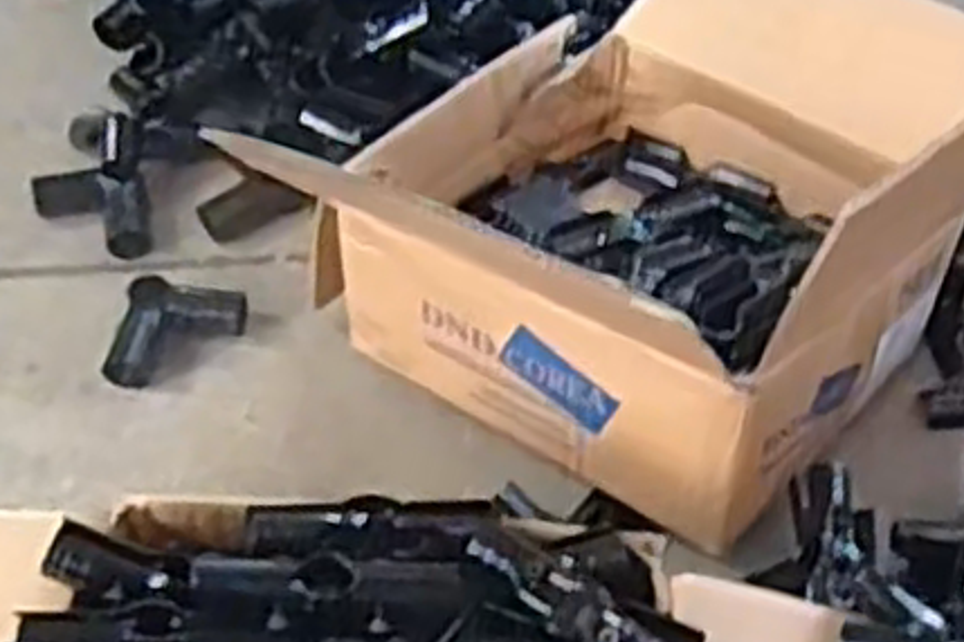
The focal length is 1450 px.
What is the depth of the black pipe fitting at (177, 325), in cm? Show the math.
Edges: (114, 332), (245, 331)
Actual size ≈ 9.1 cm
Apparent size = √((245 - 114)² + (332 - 331)²) = 131 px
Depth = focal length · actual size / apparent size = 1450 · 9.1 / 131 = 100.7 cm
